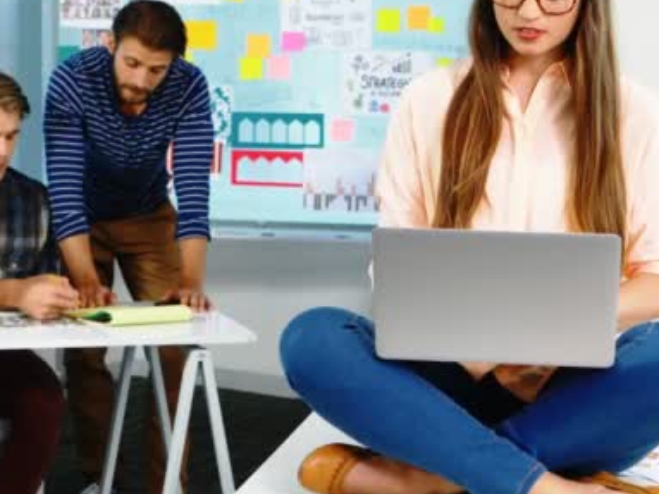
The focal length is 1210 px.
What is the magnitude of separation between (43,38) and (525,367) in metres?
2.88

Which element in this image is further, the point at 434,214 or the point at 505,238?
the point at 434,214

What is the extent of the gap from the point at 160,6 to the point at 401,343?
1.46 m

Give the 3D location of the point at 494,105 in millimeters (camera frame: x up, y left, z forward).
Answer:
(207, -242, 1800)

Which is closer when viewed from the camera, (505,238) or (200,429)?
(505,238)

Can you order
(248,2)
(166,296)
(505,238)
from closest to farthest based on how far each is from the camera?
1. (505,238)
2. (166,296)
3. (248,2)

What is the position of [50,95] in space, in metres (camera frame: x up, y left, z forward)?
(0.35, 0.64, 2.75)

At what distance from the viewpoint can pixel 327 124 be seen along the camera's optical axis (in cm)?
390

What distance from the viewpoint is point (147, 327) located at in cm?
219

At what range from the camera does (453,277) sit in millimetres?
1368

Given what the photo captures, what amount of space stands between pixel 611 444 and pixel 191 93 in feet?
5.25

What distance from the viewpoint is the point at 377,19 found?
3814 millimetres

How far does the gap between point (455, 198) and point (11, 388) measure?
99cm

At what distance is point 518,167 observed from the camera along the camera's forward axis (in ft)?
5.91

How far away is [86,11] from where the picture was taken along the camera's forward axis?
3929mm

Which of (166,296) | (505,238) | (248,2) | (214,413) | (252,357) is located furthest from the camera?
(252,357)

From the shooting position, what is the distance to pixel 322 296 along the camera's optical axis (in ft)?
14.7

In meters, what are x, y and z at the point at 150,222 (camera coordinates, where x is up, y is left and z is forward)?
(0.06, 0.45, 3.02)

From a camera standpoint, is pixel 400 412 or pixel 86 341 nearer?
pixel 400 412

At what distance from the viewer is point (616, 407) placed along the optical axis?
1.47 meters

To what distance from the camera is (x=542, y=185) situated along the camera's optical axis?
179 centimetres

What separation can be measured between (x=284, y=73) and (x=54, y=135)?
1299 millimetres

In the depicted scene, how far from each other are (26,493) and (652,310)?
1.22 m
